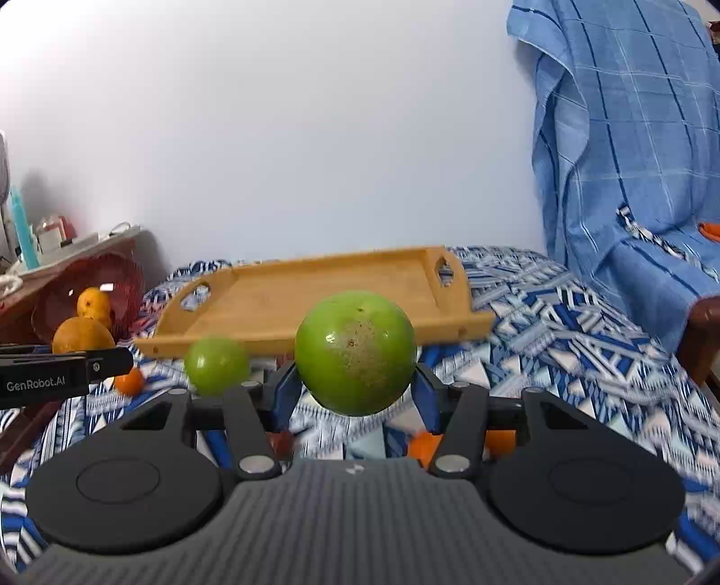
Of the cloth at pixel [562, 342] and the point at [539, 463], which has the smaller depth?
Going with the point at [539, 463].
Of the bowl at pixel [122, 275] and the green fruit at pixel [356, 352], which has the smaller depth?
Going with the green fruit.
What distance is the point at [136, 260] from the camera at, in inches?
I'd estimate 30.1 in.
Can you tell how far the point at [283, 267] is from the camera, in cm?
About 52.9 cm from the camera.
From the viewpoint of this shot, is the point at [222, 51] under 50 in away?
yes
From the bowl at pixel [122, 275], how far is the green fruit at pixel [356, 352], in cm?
roughly 53.3 cm
